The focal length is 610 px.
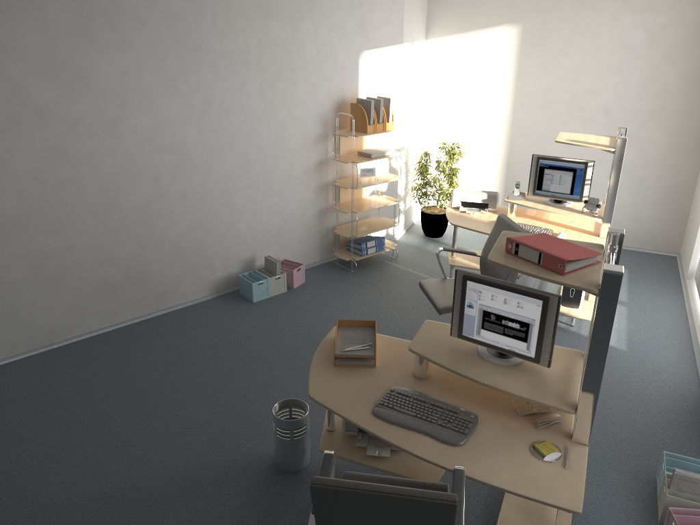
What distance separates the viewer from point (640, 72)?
614cm

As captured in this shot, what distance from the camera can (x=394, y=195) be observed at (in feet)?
20.5

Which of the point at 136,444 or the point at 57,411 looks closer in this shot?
the point at 136,444

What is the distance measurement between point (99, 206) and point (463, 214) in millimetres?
3120

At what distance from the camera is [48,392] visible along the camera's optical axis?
4.23 metres

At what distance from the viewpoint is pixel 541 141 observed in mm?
6757

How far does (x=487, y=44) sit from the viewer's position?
6.62m

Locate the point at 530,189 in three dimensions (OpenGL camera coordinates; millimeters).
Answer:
(1616, 651, -5418)

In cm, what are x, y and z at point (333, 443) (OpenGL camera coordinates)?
(-9, -100, -334)

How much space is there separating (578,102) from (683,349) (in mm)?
2923

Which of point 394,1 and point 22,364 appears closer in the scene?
point 22,364

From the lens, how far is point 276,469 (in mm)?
3545

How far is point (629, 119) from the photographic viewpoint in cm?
634

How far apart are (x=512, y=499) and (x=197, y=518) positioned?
65.2 inches

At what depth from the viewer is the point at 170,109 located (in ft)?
15.8

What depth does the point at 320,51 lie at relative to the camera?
219 inches

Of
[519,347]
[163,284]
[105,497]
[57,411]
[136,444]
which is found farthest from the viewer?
[163,284]

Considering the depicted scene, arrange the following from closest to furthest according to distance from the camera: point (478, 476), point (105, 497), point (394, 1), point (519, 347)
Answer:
point (478, 476) < point (519, 347) < point (105, 497) < point (394, 1)

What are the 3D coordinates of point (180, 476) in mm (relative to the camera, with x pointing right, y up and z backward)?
(-975, -1231, -3493)

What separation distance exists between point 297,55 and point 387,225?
1.92 m

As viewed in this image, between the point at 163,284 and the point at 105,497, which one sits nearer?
the point at 105,497

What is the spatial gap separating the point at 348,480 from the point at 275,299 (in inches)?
144

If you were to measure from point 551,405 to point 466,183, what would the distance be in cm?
489
